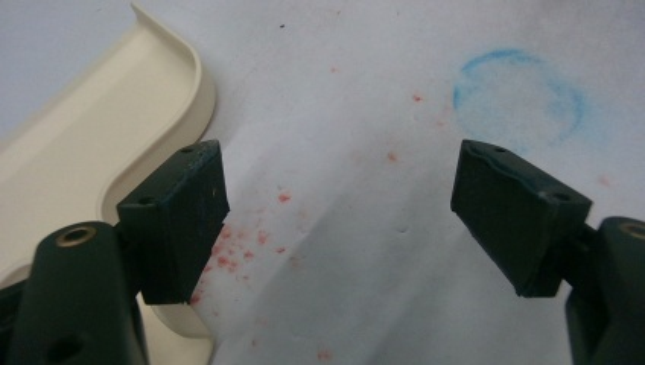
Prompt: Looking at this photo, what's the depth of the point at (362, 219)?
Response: 12.1cm

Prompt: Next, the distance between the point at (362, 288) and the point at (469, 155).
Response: 5.5cm

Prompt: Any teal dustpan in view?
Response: no

